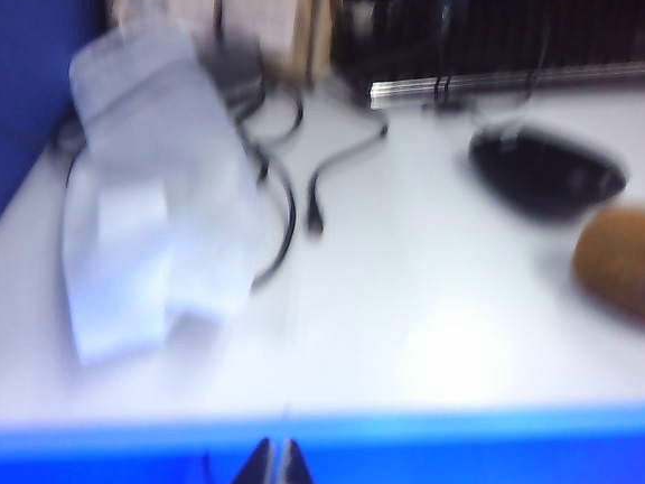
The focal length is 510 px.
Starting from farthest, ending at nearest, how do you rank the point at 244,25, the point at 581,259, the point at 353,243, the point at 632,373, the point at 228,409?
1. the point at 244,25
2. the point at 353,243
3. the point at 581,259
4. the point at 632,373
5. the point at 228,409

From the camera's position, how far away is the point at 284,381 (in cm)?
23.2

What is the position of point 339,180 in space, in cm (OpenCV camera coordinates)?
(1.2, -4.3, 36.0)

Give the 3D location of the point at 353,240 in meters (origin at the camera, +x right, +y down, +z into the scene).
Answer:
(0.019, -0.001, 0.311)

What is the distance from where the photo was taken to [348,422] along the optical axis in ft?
0.719

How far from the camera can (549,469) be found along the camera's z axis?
0.734ft

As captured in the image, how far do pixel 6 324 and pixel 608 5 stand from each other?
0.641 metres

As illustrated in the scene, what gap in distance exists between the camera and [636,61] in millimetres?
486

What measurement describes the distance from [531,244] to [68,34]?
1.200 ft

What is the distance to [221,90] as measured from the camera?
0.418m

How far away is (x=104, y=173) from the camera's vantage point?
0.300 metres

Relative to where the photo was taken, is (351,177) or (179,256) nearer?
(179,256)

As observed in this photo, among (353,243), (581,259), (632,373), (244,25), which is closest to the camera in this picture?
(632,373)

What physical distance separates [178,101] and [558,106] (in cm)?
33.8

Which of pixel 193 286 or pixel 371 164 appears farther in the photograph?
pixel 371 164

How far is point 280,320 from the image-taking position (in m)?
0.259

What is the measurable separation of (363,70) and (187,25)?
155 millimetres

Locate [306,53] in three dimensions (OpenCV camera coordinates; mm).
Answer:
(-14, -169, 457)

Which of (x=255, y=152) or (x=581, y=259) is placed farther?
(x=255, y=152)

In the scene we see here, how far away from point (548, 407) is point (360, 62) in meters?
0.334

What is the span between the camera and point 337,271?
0.289 meters

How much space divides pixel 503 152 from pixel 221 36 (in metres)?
0.254

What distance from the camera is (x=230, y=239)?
0.265 metres
